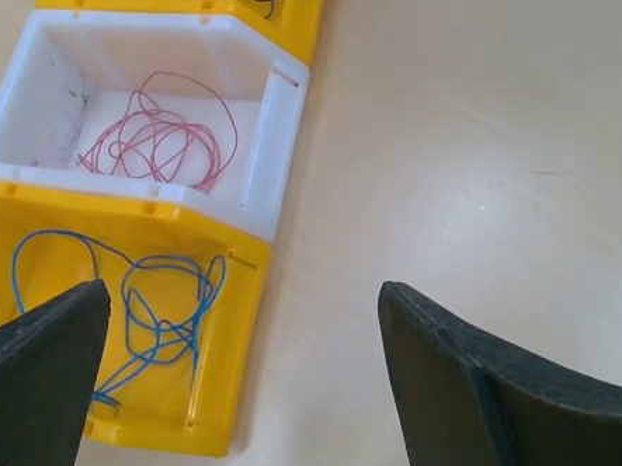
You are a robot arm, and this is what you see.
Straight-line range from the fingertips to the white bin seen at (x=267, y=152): 189 mm.
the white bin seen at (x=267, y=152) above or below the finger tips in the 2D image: Above.
